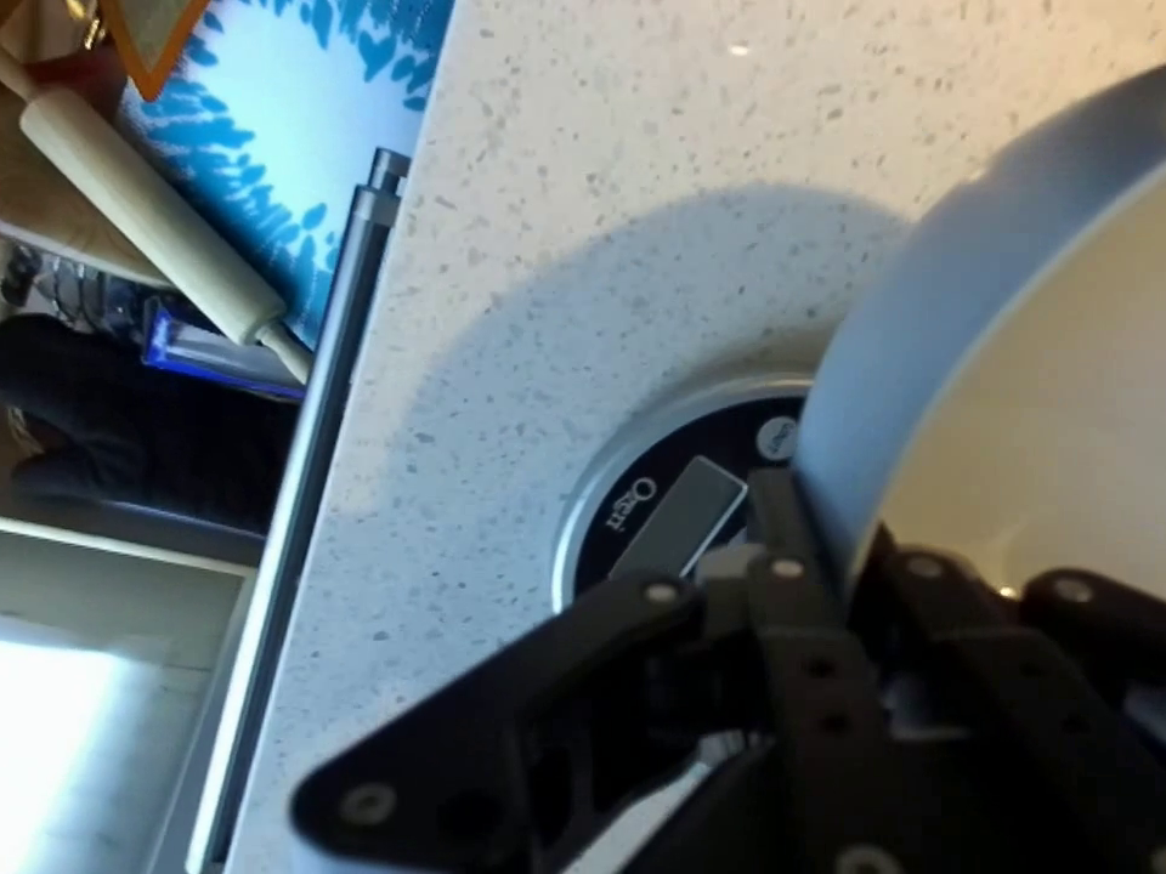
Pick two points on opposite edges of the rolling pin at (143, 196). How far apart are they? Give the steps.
Real size ~ 6.0 cm
Edge pixels: (114, 226), (162, 178)
Size in pixels = sqrt((162 - 114)**2 + (226 - 178)**2) = 68 px
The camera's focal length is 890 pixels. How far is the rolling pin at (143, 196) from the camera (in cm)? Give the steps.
Distance = focal length * real size / size in pixels = 890 * 6.0 / 68 = 78.5 cm
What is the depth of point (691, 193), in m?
0.274
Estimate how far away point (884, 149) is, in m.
0.280
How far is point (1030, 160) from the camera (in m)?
0.138
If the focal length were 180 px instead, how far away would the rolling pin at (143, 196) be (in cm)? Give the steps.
Distance = focal length * real size / size in pixels = 180 * 6.0 / 68 = 15.9 cm
